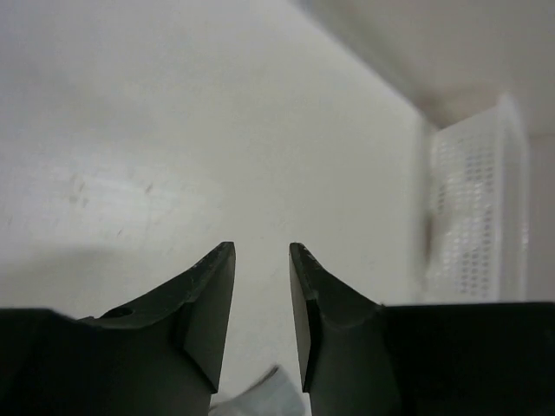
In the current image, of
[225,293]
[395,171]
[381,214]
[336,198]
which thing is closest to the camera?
[225,293]

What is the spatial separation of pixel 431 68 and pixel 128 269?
1.445ft

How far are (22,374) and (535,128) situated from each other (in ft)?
2.586

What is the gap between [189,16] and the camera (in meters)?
0.254

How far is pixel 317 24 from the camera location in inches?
14.47

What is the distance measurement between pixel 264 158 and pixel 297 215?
0.070 m

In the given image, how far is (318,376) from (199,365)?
0.033m

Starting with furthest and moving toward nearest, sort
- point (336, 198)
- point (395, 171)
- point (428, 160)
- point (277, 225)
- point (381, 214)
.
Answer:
point (428, 160) > point (395, 171) > point (381, 214) > point (336, 198) > point (277, 225)

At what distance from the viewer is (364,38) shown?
39.1 centimetres

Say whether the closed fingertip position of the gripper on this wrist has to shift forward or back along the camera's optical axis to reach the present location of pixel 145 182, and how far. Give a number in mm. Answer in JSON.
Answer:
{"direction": "forward", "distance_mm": 78}

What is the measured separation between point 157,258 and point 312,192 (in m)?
0.183

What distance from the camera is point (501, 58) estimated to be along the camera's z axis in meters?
0.405

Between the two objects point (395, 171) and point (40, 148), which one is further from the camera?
point (395, 171)

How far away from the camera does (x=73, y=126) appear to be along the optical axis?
0.197 metres

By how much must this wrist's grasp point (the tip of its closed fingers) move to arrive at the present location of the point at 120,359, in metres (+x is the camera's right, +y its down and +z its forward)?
(-0.018, 0.005, -0.099)

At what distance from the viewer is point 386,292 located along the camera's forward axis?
0.476 metres

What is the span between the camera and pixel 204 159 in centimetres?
26.2

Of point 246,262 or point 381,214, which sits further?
point 381,214

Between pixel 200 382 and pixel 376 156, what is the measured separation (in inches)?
16.57

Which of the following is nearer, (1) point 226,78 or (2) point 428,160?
(1) point 226,78

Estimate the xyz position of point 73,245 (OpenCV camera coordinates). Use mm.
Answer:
(-116, 19, 196)

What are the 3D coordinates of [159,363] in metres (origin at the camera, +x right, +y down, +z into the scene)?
(-0.021, 0.028, 0.063)

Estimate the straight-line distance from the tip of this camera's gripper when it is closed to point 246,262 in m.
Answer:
0.145

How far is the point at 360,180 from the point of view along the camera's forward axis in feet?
1.410

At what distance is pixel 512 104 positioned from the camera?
521mm

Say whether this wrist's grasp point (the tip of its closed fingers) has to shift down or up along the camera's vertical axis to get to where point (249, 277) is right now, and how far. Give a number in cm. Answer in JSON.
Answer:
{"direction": "down", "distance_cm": 4.0}

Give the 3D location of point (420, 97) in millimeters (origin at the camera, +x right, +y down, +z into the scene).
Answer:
(235, -182, 528)
